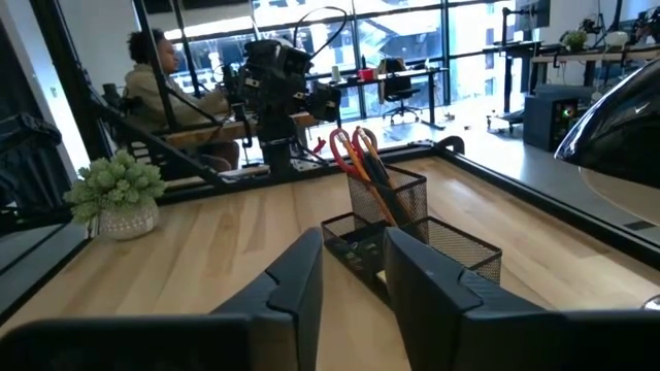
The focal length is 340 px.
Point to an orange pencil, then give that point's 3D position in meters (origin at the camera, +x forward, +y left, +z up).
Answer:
[378, 199], at (0.435, -0.066, -0.017)

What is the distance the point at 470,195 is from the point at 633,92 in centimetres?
45.3

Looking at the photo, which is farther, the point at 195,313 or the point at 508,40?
the point at 508,40

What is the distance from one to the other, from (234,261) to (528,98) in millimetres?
3880

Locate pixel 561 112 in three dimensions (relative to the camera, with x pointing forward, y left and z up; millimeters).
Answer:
(3212, -2250, 711)

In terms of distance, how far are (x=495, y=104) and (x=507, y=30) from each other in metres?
0.858

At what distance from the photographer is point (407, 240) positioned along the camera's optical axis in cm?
9.4

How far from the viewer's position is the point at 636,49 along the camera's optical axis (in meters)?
2.793

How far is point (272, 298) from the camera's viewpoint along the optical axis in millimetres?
62

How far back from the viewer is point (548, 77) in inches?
148.18

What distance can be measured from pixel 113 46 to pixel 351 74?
101.21 inches

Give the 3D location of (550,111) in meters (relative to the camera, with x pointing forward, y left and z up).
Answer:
(3.222, -2.146, 0.722)

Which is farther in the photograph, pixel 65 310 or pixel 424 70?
pixel 424 70

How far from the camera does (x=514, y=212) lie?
0.500 m

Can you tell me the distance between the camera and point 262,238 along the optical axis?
1.711 ft

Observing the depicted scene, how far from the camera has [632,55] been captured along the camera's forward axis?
282.3 centimetres

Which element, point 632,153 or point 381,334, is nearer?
point 632,153

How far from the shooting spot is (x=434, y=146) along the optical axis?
32.12 inches
